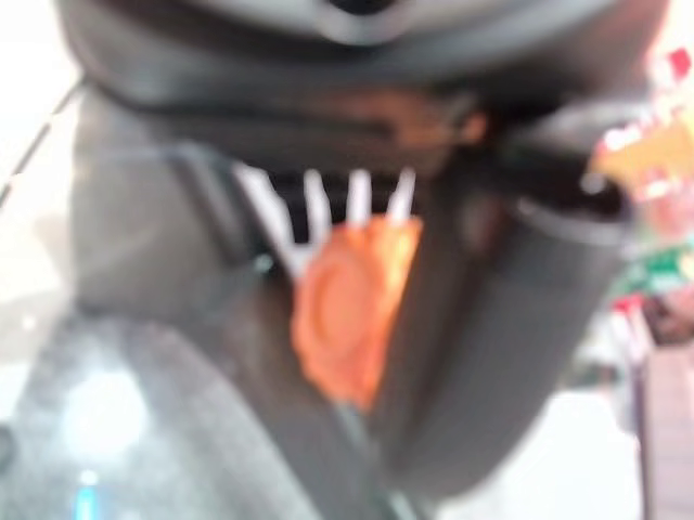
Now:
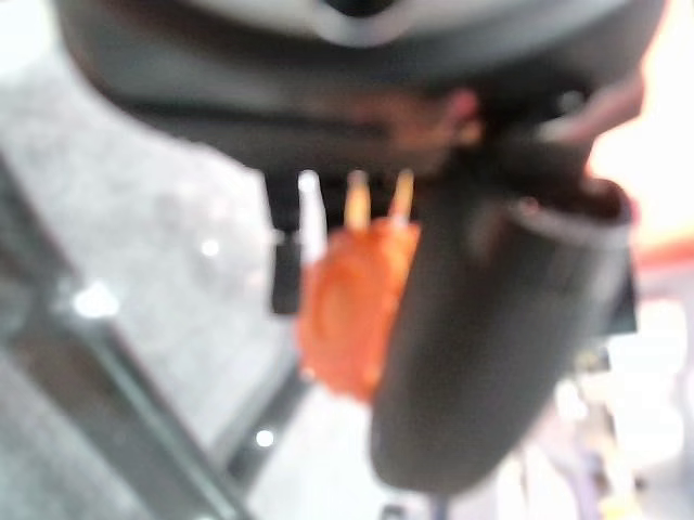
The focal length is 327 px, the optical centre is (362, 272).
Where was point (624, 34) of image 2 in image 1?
on the gripper
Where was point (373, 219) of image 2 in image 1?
moved
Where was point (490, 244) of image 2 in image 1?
on the gripper
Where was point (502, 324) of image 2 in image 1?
on the gripper
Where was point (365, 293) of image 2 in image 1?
moved
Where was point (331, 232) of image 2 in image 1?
moved
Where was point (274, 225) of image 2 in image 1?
moved
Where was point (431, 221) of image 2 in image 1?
on the gripper
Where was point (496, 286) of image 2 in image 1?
on the gripper
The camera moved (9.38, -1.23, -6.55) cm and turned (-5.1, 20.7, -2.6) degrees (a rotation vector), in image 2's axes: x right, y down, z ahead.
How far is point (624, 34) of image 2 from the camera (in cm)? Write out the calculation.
Match in image 1: it moves with the camera, so can't triangulate
Depth ≈ 3.8 cm
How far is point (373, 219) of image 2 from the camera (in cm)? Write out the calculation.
Match in image 1: it moved, so can't triangulate
Depth ≈ 14.4 cm
